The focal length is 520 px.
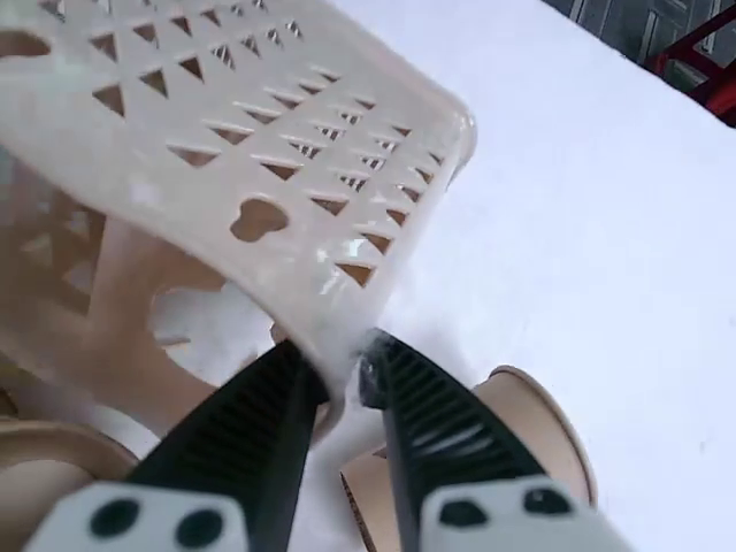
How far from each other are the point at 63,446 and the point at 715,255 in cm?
38.4

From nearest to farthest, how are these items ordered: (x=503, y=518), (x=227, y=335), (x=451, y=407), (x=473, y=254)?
(x=503, y=518), (x=451, y=407), (x=227, y=335), (x=473, y=254)

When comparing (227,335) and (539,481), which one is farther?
(227,335)

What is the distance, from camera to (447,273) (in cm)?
28.2

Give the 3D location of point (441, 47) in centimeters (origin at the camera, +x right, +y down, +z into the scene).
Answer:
(3.8, -14.0, 31.9)

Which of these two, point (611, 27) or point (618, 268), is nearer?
point (618, 268)

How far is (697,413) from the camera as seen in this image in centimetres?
31.0

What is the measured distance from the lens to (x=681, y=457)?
0.299m

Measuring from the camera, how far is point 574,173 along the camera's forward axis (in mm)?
328

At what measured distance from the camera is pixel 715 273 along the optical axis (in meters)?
0.344

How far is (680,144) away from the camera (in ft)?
1.197

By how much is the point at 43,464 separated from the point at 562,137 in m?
0.324

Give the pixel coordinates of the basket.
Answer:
(230, 150)

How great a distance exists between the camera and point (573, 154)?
33.2 centimetres

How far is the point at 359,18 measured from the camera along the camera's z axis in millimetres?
305

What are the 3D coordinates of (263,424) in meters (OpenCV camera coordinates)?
(-0.021, 0.028, 0.097)

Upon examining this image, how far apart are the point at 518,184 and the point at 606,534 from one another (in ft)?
0.859

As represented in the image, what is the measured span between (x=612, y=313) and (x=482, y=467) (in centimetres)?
25.4
